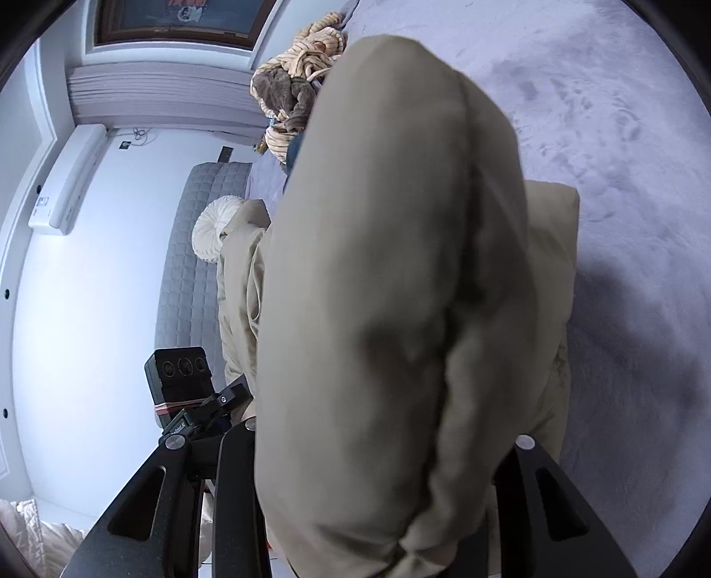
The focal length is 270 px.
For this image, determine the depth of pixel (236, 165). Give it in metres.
1.575

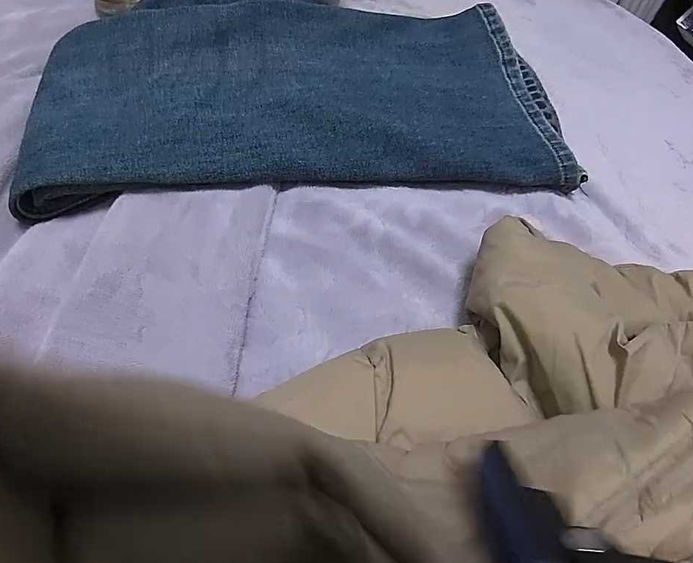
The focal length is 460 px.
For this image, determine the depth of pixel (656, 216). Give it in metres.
0.365

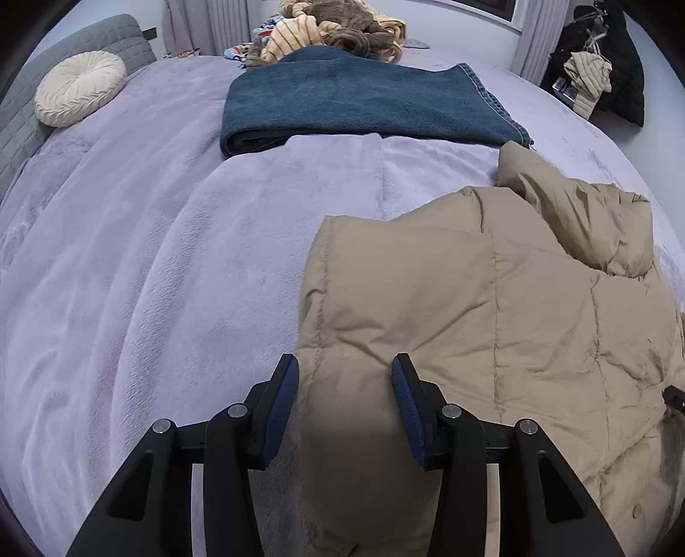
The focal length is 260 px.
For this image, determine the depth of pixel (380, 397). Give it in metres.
0.106

